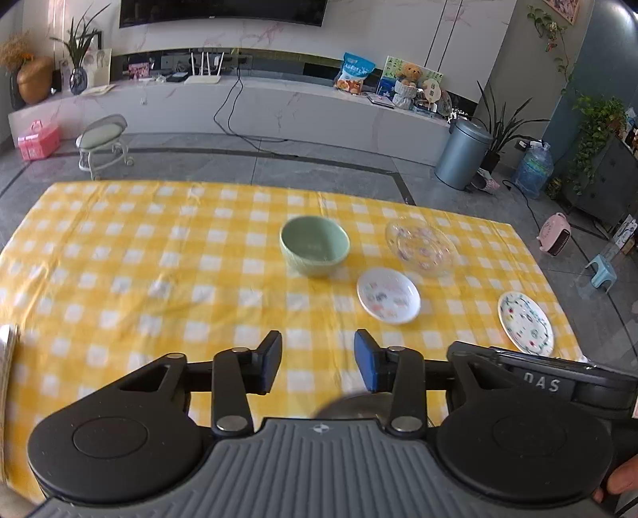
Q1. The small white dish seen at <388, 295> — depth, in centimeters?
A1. 42.3 cm.

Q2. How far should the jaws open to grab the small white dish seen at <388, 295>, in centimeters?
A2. 9.9 cm.

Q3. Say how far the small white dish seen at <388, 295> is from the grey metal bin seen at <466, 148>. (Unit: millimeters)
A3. 1450 mm.

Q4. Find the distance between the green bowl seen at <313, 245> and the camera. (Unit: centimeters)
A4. 43.7 cm.

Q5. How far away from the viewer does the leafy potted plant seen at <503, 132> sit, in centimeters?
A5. 161.9 cm.

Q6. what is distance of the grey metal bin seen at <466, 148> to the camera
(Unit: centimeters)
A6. 145.0 cm.

